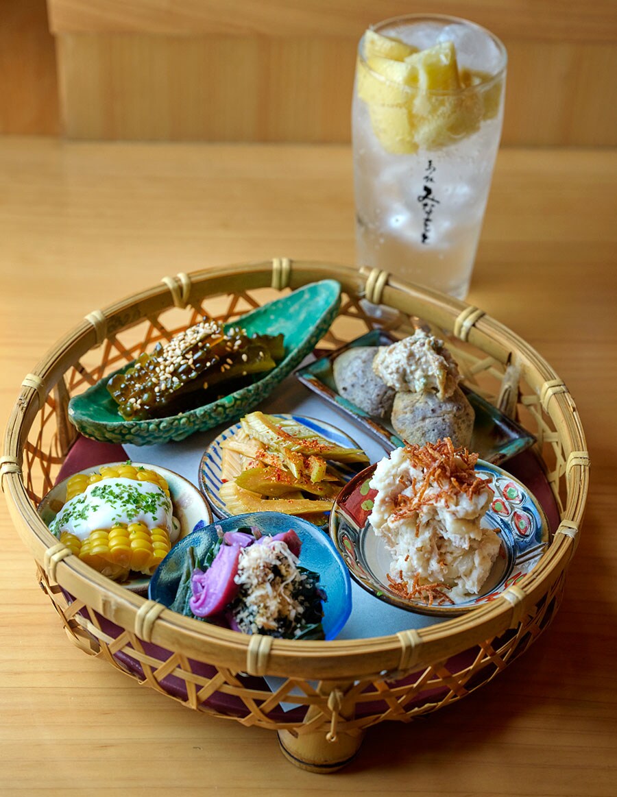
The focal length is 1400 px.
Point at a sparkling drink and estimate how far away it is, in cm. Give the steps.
Pixel: (426, 146)
Endpoints: (419, 283), (431, 18)
Span in pixels = √((431 - 419)² + (283 - 18)²) = 265 px
Actual span ≈ 14.6 cm
Distance = focal length × actual span / span in pixels = 1400 × 14.6 / 265 = 77.1 cm
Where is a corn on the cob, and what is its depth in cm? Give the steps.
Pixel: (119, 536)
Endpoints: (104, 465), (127, 575)
Span in pixels = √((127 - 104)² + (575 - 465)²) = 112 px
Actual span ≈ 4.8 cm
Distance = focal length × actual span / span in pixels = 1400 × 4.8 / 112 = 60.0 cm
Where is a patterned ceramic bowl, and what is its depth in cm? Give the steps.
Pixel: (499, 517)
Endpoints: (334, 544), (548, 534)
Span in pixels = √((548 - 334)² + (544 - 534)²) = 214 px
Actual span ≈ 9.4 cm
Distance = focal length × actual span / span in pixels = 1400 × 9.4 / 214 = 61.5 cm
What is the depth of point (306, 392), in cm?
71.7
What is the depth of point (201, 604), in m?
0.564
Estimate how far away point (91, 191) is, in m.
0.927
